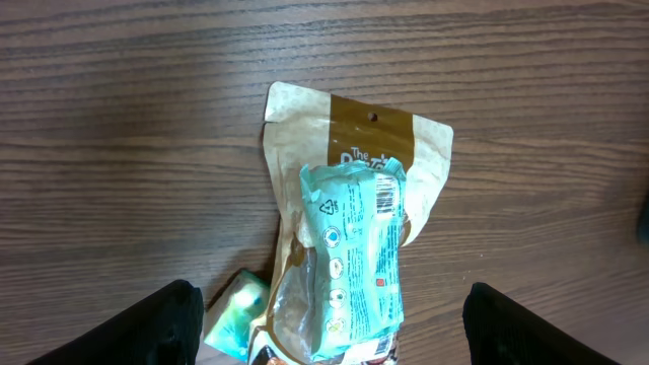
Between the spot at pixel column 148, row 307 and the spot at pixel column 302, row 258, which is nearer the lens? The spot at pixel column 148, row 307.
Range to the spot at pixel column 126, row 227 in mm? 220 mm.
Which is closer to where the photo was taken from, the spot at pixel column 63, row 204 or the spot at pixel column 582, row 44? The spot at pixel column 63, row 204.
